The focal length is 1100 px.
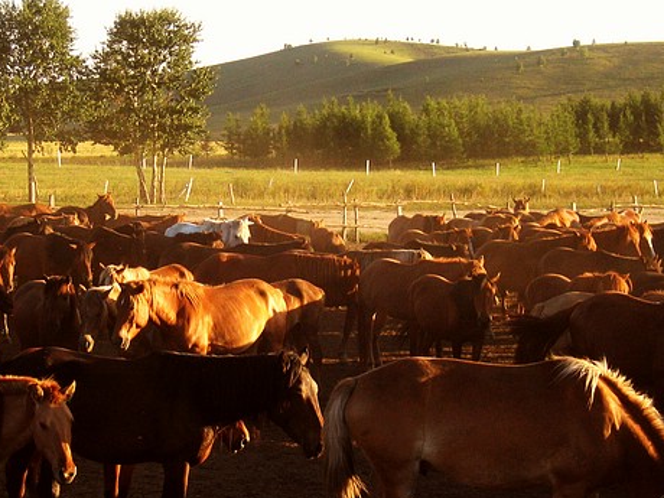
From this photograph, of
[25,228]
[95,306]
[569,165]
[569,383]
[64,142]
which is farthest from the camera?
[569,165]

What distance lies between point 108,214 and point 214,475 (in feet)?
66.8

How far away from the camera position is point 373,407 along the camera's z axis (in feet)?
23.5

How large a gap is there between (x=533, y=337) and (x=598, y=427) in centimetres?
482

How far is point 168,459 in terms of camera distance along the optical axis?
26.1 ft

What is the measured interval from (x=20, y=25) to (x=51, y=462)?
142 feet

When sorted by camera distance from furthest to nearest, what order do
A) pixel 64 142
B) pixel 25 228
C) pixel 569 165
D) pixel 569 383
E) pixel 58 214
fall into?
1. pixel 569 165
2. pixel 64 142
3. pixel 58 214
4. pixel 25 228
5. pixel 569 383

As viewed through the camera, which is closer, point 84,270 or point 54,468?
point 54,468

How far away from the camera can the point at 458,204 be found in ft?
151

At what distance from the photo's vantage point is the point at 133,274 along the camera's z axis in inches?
551

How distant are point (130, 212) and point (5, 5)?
466 inches

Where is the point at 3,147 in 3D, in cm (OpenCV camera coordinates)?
(-1432, -441, 4751)

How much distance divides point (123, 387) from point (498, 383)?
2.74m

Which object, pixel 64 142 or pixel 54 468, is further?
pixel 64 142

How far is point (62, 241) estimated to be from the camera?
67.4 feet

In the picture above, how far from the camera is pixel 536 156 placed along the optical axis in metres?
79.6

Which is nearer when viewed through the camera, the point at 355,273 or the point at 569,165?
the point at 355,273

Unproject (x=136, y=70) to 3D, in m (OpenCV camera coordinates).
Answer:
(-8.71, -7.97, 48.89)

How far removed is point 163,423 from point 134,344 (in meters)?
4.40

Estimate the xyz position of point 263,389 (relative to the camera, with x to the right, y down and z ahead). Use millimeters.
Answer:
(-502, 1025, 8012)

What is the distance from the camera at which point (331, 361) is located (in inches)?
676

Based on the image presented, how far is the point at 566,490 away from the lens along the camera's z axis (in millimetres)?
7037

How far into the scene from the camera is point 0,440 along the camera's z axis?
292 inches
